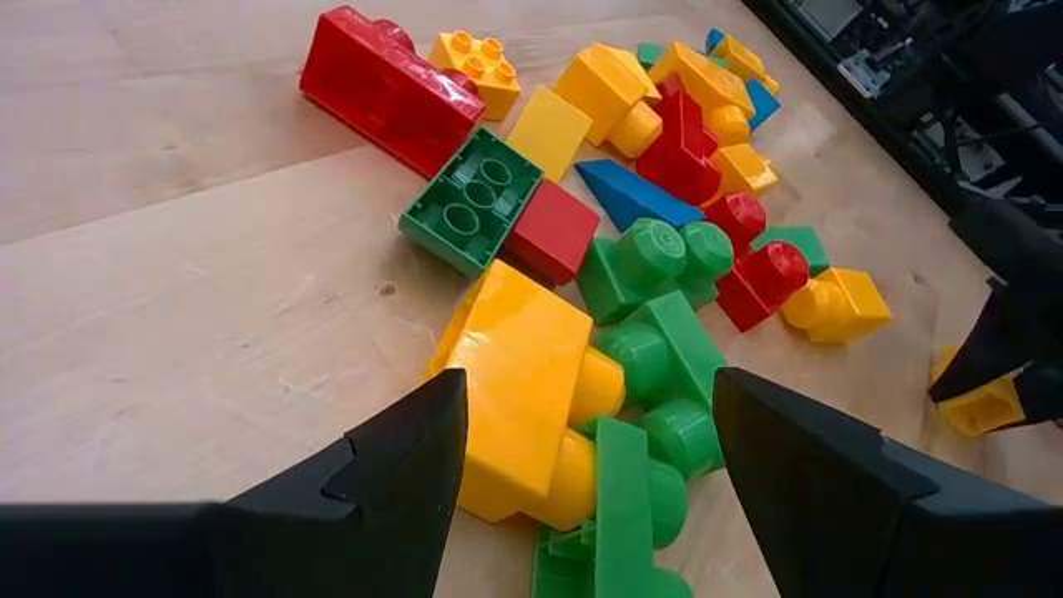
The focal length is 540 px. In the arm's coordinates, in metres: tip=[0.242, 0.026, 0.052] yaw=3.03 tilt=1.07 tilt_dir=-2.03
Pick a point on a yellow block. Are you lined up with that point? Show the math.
Yellow block: pixel (524, 391)
Where the gripper would land if lowered straight down: (499, 454)
Gap right in the picture: about 0.006 m
Gap up in the picture: about 0.019 m
Picture right, in the arm's axes = (cos(yaw), sin(yaw)) = (cos(3.03), sin(3.03)) = (-0.994, 0.111)
Picture up, in the arm's axes = (-sin(yaw), cos(yaw)) = (-0.111, -0.994)
Move = gap right * picture right + gap up * picture up = 0.006 * (-0.994, 0.111) + 0.019 * (-0.111, -0.994) = (-0.008, -0.018) m
Goal = tip + move = (0.242, 0.026) + (-0.008, -0.018) = (0.234, 0.008) m
Distance to move = sqrt((-0.008)^2 + (-0.018)^2) = 0.01970 m
Lined up (within 0.02 m)? 0.01970 < 0.02, so yes
